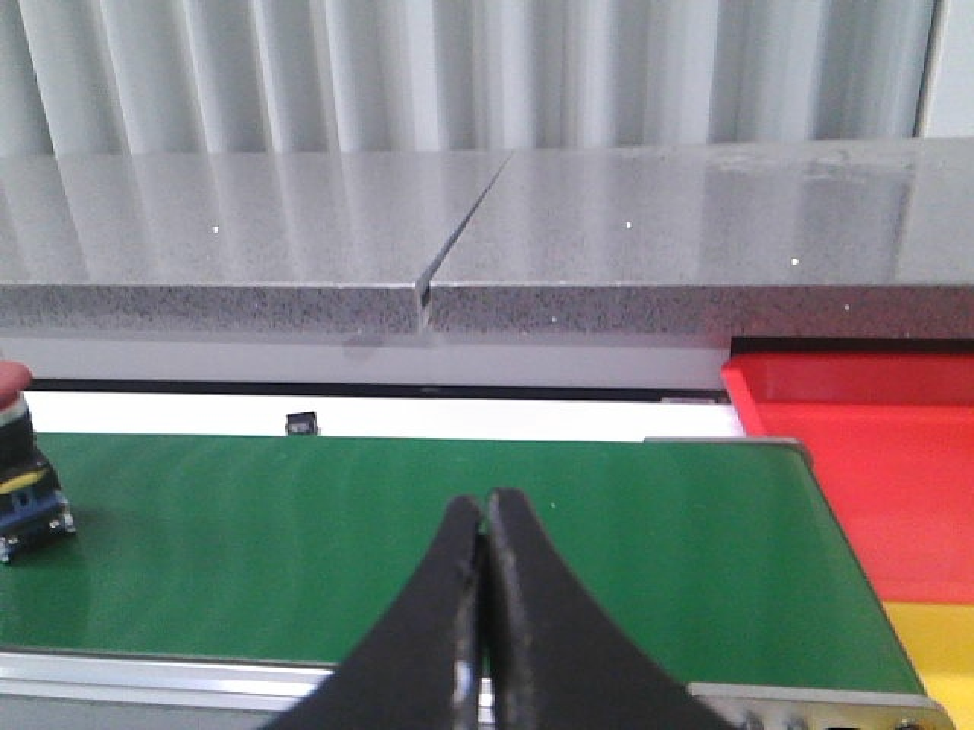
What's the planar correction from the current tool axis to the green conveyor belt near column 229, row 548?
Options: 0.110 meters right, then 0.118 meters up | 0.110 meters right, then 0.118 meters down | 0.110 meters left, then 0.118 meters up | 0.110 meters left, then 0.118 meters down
0.110 meters left, then 0.118 meters down
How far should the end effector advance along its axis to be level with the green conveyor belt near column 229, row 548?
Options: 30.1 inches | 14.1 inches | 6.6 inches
6.6 inches
